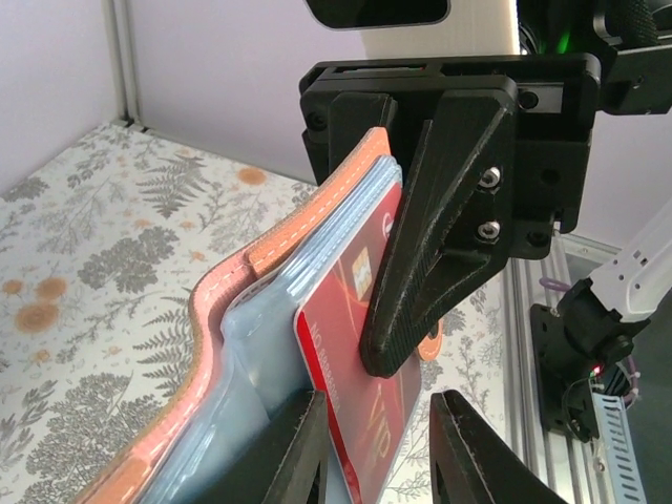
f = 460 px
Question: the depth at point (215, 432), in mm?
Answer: 68

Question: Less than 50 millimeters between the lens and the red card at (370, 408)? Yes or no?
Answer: no

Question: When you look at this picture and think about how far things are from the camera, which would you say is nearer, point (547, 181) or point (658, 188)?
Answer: point (547, 181)

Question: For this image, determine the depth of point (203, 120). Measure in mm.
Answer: 835

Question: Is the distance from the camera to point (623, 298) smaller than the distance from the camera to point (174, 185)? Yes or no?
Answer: yes

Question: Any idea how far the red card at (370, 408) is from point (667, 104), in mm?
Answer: 211

